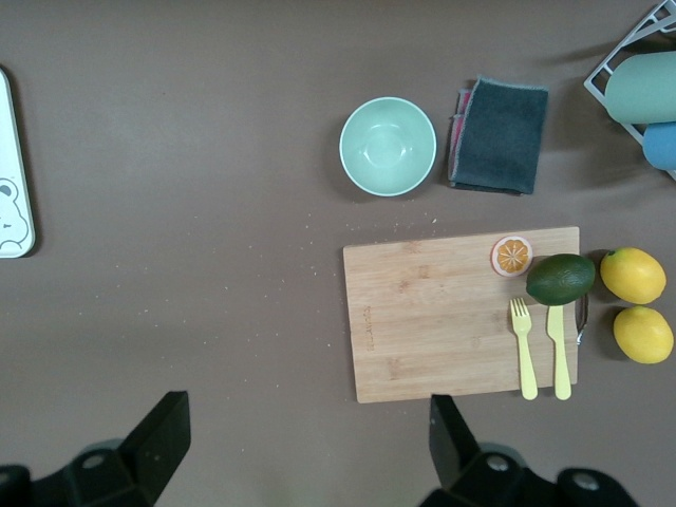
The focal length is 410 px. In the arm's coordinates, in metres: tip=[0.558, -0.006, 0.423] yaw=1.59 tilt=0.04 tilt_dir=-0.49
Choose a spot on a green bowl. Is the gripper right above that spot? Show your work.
Green bowl: at (388, 139)
Going straight down, the gripper lands at: (336, 251)
Error right in the image ≈ 0.072 m
Error up in the image ≈ 0.152 m
Image right, in the arm's axes = (cos(yaw), sin(yaw)) = (cos(1.59), sin(1.59)) = (-0.019, 1.000)
Image up, in the arm's axes = (-sin(yaw), cos(yaw)) = (-1.000, -0.019)
Move = error right × image right + error up × image up = 0.072 × (-0.019, 1.000) + 0.152 × (-1.000, -0.019) = (-0.153, 0.069) m
Target = tip + move = (0.558, -0.006) + (-0.153, 0.069) = (0.405, 0.063) m
Distance to move = √((-0.153)² + 0.069²) = 0.168 m
Lined up (within 0.02 m)? 0.168 ≥ 0.02, so no
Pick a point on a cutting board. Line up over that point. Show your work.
Cutting board: at (430, 321)
Going straight down, the gripper lands at: (336, 251)
Error right in the image ≈ 0.134 m
Error up in the image ≈ -0.101 m
Image right, in the arm's axes = (cos(yaw), sin(yaw)) = (cos(1.59), sin(1.59)) = (-0.019, 1.000)
Image up, in the arm's axes = (-sin(yaw), cos(yaw)) = (-1.000, -0.019)
Move = error right × image right + error up × image up = 0.134 × (-0.019, 1.000) + (-0.101) × (-1.000, -0.019) = (0.098, 0.136) m
Target = tip + move = (0.558, -0.006) + (0.098, 0.136) = (0.656, 0.130) m
Distance to move = √(0.098² + 0.136²) = 0.168 m
Already lined up (within 0.02 m)? 0.168 ≥ 0.02, so no
